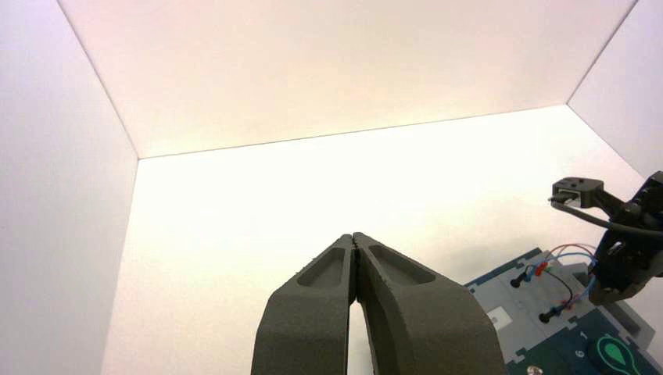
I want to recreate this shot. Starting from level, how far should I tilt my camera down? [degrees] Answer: 50
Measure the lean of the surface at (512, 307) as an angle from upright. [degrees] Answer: 89
